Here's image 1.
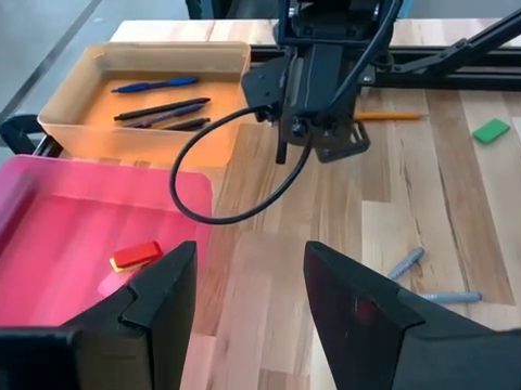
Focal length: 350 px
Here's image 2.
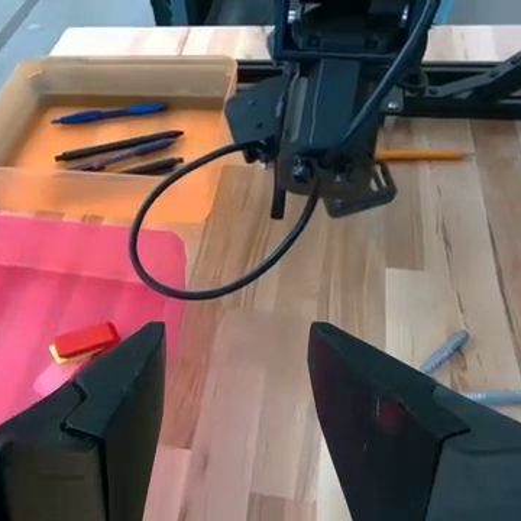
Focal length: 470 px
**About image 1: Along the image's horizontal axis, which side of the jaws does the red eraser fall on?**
Left

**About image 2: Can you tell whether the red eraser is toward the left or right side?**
Left

